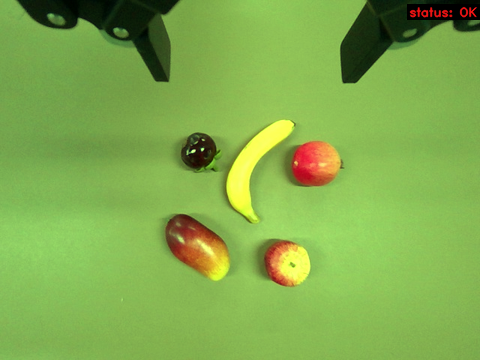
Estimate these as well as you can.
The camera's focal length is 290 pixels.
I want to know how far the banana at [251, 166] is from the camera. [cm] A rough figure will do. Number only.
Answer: 48
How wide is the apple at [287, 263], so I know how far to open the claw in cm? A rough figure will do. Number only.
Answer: 7
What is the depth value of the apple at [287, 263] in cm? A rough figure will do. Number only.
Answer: 44
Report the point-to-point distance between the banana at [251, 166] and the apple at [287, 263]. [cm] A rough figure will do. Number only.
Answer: 16
